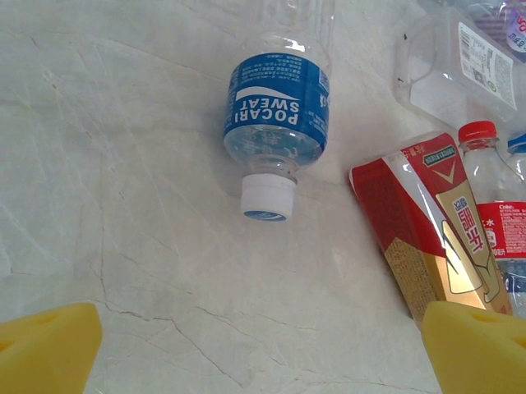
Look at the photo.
### In this shot, which object is closer to the gripper's fingertips, the red-capped bottle at 493,206 or the blue label?
The blue label.

### If the robot moves its gripper to the right, does the gripper move away from the squashed red-and-gold bottle at 427,238? True or false?
False.

### In the image, should the squashed red-and-gold bottle at 427,238 move up or down to reach the blue label?
Up.

